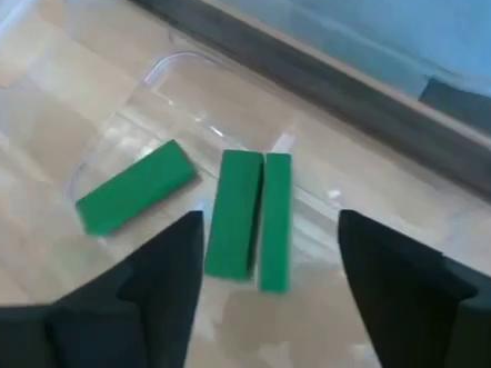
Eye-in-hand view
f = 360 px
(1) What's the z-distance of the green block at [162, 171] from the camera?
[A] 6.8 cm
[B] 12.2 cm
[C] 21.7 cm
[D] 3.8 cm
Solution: C
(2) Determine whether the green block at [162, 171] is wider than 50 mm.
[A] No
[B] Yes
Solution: A
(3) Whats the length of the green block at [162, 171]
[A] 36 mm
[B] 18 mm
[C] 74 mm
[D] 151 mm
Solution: C
